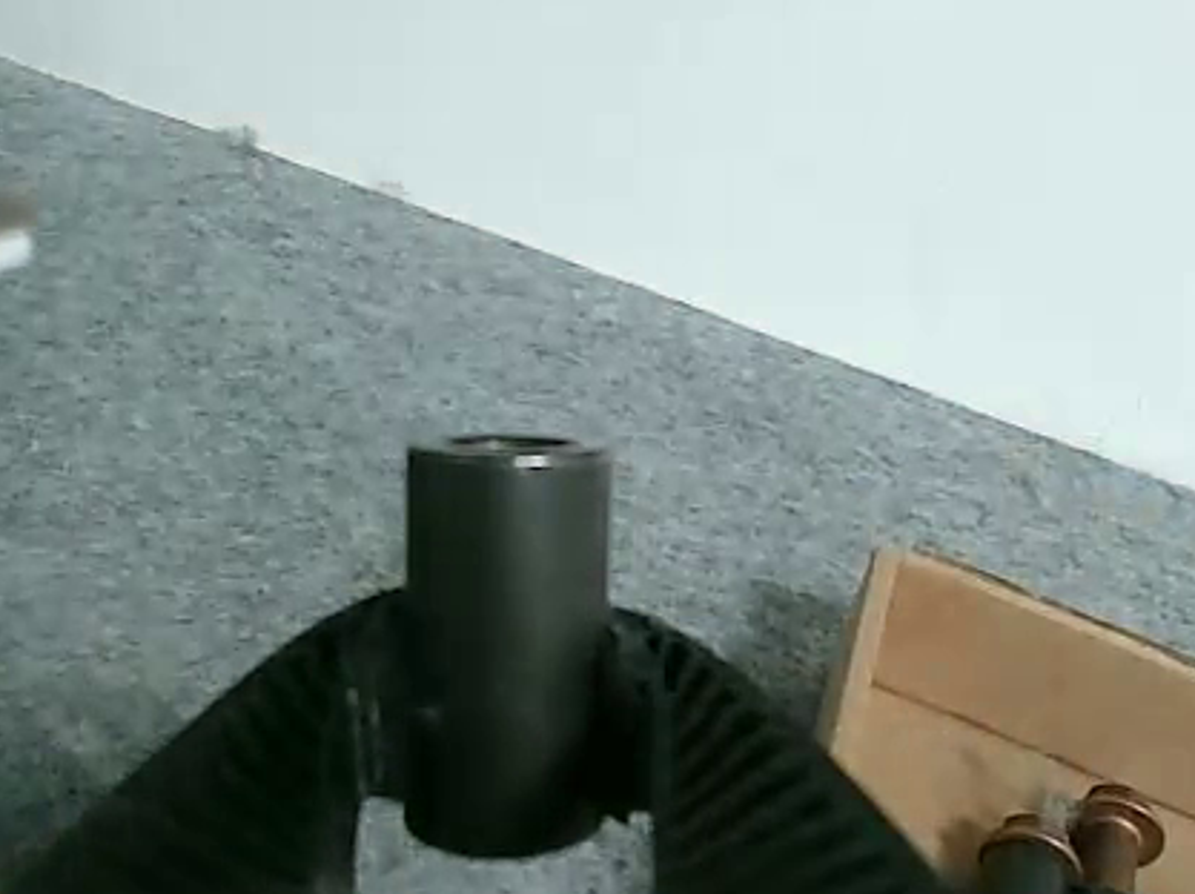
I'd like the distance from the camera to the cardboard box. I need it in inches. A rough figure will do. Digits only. 12
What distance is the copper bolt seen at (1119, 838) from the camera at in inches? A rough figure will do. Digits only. 11
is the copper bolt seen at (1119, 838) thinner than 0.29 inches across No.
